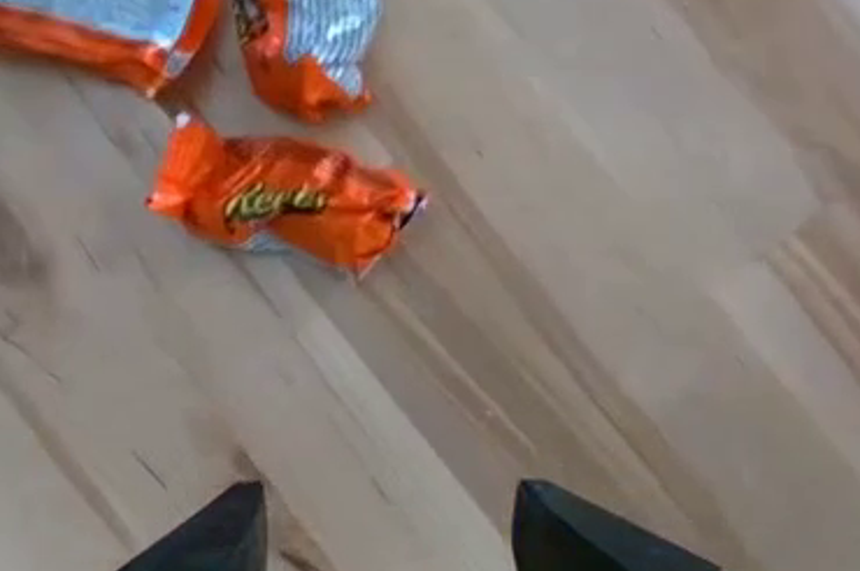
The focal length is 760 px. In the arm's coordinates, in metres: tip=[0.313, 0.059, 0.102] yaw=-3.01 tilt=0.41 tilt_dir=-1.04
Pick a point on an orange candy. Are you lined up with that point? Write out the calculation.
Orange candy: at (282, 198)
Where the gripper would land: (433, 454)
Offset right in the image ≈ -0.040 m
Offset up in the image ≈ 0.071 m
Image right, in the arm's axes = (cos(yaw), sin(yaw)) = (cos(-3.01), sin(-3.01)) = (-0.991, -0.131)
Image up, in the arm's axes = (-sin(yaw), cos(yaw)) = (0.131, -0.991)
Move = offset right × image right + offset up × image up = -0.040 × (-0.991, -0.131) + 0.071 × (0.131, -0.991) = (0.049, -0.065) m
Goal = tip + move = (0.313, 0.059) + (0.049, -0.065) = (0.362, -0.006) m
Distance to move = √(0.049² + (-0.065)²) = 0.081 m
Lined up (within 0.02 m)? 0.081 ≥ 0.02, so no
